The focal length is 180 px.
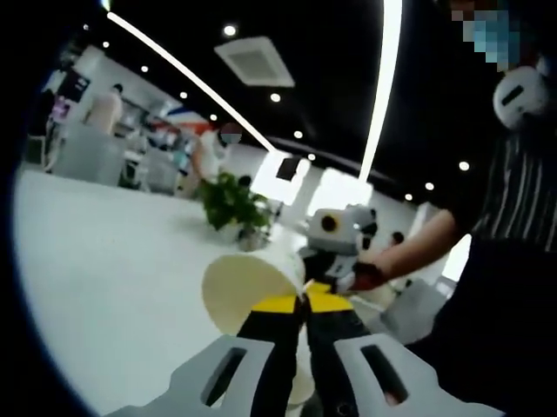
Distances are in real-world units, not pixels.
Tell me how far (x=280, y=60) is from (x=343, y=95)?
1.318 metres

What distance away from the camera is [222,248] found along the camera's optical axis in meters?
0.730

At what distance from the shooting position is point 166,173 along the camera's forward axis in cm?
202.4

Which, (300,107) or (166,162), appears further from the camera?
(300,107)

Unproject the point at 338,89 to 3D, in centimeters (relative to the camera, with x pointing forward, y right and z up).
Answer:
(237.9, 63.8, 193.6)

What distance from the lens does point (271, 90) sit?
3026 mm

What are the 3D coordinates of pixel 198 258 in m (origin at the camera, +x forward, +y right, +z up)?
(0.553, -0.334, -0.152)

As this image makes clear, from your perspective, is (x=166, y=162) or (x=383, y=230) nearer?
(x=166, y=162)

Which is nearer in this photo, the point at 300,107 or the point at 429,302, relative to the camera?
the point at 429,302

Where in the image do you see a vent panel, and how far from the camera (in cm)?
(254,61), 164.6 cm

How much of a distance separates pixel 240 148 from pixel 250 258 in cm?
660.0

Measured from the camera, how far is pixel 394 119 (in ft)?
7.860

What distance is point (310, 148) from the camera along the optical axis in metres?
5.027

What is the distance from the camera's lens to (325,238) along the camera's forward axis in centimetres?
25.7

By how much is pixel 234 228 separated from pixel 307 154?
4916mm

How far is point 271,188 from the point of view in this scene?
5.574 meters

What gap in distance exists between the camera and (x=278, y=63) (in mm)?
1622

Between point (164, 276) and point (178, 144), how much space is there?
13.463ft
